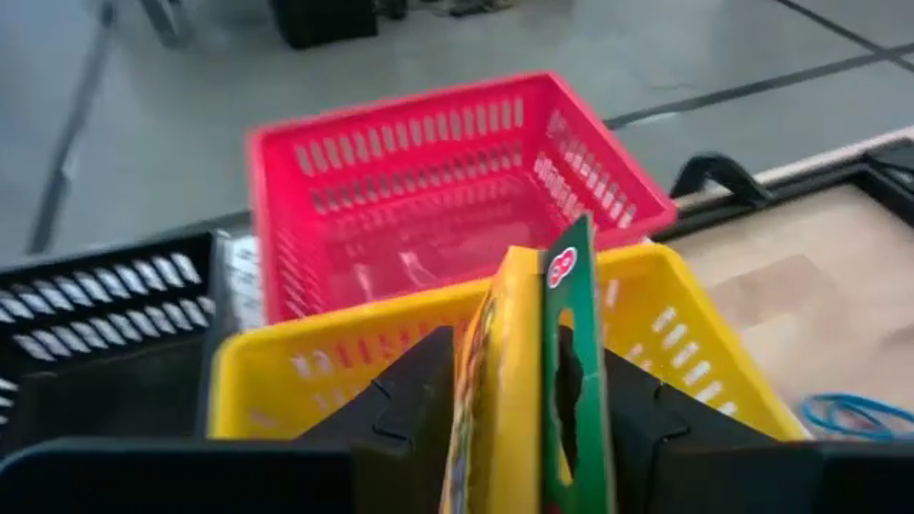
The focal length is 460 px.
> What about the yellow basket @ x=296, y=366, within 3.5 centimeters of the jaw tips? Answer yes or no.
No
> Tell me which way, left or right, the TCP should go for the black basket @ x=106, y=311.
Left
> What forward distance along the gripper's pointing direction separates the fingertips from the black basket @ x=106, y=311?
8.3 centimeters
